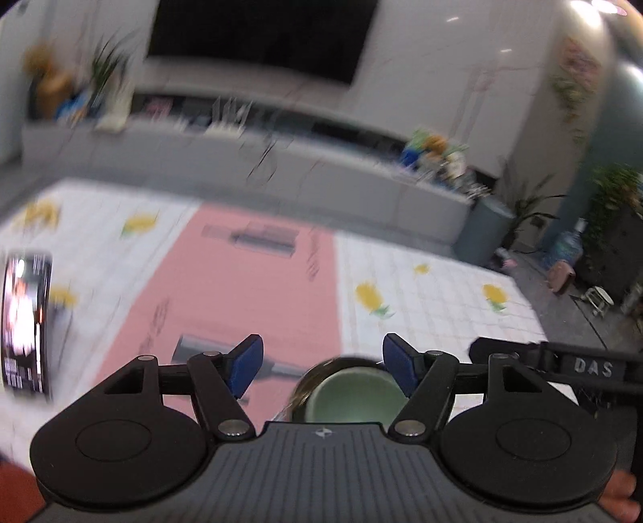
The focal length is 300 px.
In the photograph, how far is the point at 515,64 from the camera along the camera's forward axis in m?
1.263

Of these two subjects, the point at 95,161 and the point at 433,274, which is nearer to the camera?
the point at 433,274

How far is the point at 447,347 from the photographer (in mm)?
455

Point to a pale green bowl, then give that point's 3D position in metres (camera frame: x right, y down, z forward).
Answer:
(353, 396), at (0.024, 0.101, 0.223)

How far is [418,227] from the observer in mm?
1713

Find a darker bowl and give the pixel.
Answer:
[299,392]

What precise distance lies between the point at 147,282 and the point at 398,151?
66.89 inches

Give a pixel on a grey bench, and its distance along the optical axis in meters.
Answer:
(241, 169), 1.466 meters

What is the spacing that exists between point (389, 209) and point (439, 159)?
1.426 ft

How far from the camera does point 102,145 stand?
1.287 meters

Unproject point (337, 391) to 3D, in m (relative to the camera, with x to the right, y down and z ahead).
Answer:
(0.012, 0.096, 0.221)

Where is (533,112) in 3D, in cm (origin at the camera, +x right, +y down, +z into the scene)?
(142.9, -105.7, 144.9)

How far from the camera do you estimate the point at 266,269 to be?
19.33 inches

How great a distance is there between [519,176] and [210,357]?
2255 millimetres

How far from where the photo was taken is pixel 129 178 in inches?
55.63

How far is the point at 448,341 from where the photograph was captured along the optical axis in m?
0.470

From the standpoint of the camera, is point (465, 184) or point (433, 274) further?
point (465, 184)

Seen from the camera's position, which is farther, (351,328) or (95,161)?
(95,161)

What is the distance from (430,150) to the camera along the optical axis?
161.0cm

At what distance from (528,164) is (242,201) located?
6.360 feet
